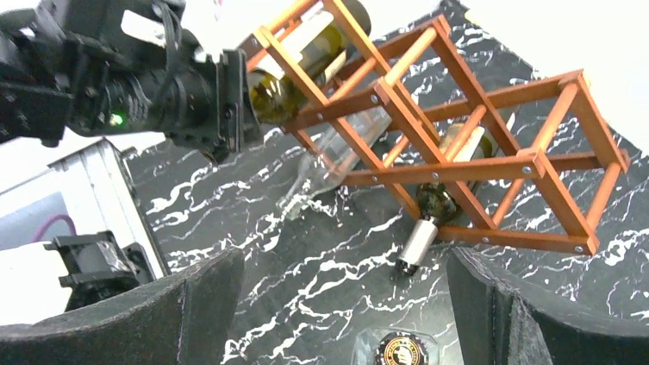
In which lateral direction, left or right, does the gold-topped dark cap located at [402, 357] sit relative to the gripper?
right
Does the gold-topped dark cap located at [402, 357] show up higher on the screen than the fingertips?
No
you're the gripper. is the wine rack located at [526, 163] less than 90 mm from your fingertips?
No
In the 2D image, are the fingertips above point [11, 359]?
Yes
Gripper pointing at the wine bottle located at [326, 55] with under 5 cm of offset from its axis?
No
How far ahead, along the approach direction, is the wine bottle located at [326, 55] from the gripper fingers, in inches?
14.6
